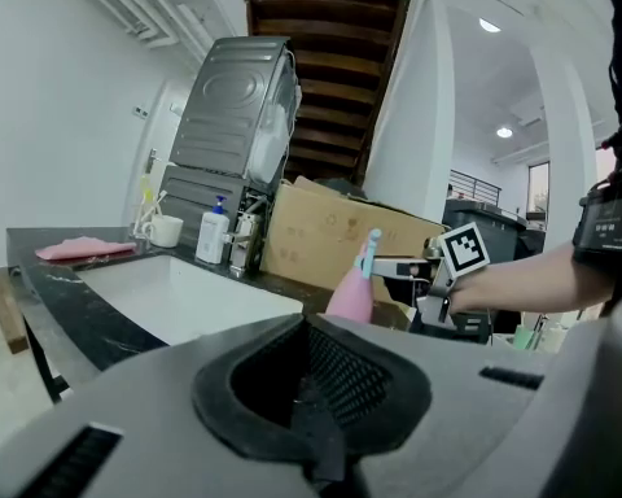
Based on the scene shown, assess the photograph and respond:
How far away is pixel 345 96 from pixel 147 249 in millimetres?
1974

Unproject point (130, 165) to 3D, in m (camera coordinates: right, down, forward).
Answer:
(-2.098, -0.901, 1.625)

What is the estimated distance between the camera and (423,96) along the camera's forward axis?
828 millimetres

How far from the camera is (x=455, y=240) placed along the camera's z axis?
0.253 m

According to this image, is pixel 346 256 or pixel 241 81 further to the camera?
pixel 241 81

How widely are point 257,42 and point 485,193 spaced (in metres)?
4.707

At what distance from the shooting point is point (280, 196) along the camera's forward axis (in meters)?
0.567

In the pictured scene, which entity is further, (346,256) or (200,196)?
(200,196)

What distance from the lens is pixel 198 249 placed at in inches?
21.58

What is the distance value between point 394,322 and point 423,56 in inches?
60.02

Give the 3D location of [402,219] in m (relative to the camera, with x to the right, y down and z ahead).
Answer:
(0.266, -0.080, 0.536)

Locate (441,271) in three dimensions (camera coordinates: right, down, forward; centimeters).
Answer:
(19.1, 3.8, 26.2)

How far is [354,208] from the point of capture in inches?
21.26

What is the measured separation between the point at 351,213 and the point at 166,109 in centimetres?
286.4

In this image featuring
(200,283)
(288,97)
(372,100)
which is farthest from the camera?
(372,100)

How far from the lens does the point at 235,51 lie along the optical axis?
2.345 ft

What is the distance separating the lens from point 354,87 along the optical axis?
148.8 cm

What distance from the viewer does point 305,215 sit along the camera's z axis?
0.566m

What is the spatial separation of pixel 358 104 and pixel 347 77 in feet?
0.959

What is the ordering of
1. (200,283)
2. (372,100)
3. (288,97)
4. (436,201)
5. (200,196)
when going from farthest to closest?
(372,100)
(288,97)
(200,196)
(436,201)
(200,283)

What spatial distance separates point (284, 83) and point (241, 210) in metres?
0.775

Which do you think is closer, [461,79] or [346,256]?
[346,256]

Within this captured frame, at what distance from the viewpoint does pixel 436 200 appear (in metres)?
0.733
